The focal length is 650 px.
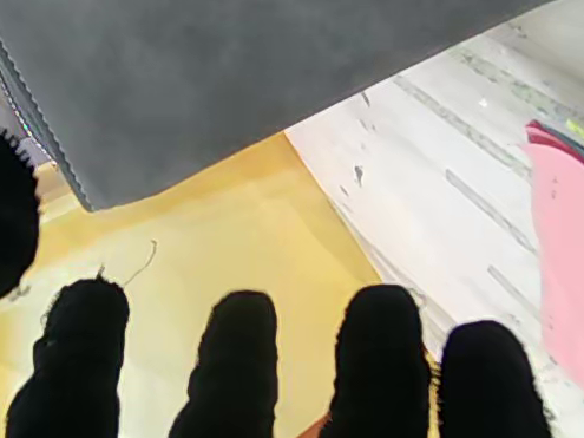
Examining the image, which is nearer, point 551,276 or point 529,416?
point 529,416

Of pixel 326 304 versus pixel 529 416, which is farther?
pixel 326 304

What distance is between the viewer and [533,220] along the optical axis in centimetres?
29.7

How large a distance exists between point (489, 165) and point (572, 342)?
0.289 ft

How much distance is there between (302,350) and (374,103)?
228 millimetres

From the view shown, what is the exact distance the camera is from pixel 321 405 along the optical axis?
52.1cm

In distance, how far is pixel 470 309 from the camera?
419 millimetres

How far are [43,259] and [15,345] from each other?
7.9 centimetres

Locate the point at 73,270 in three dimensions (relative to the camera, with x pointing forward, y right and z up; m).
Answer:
(0.530, -0.187, -0.045)

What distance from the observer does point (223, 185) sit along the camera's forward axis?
0.587 meters

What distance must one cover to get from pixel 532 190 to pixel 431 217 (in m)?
0.113

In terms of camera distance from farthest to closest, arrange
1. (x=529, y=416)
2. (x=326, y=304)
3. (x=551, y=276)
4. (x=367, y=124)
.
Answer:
(x=326, y=304)
(x=367, y=124)
(x=551, y=276)
(x=529, y=416)

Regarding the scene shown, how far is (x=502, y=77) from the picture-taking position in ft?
0.881

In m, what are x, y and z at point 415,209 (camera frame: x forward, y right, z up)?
(0.415, 0.070, 0.006)

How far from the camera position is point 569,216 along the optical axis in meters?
0.274

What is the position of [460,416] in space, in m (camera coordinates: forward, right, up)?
(0.129, 0.030, -0.036)

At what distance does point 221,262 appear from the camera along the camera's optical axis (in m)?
0.552

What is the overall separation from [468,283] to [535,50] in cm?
18.2

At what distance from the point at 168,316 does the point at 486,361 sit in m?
0.417

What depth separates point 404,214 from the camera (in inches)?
17.17

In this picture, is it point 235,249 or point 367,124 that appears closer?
point 367,124

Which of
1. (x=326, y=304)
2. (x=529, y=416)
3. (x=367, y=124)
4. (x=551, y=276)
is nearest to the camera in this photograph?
(x=529, y=416)

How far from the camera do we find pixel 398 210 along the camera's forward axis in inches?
17.41
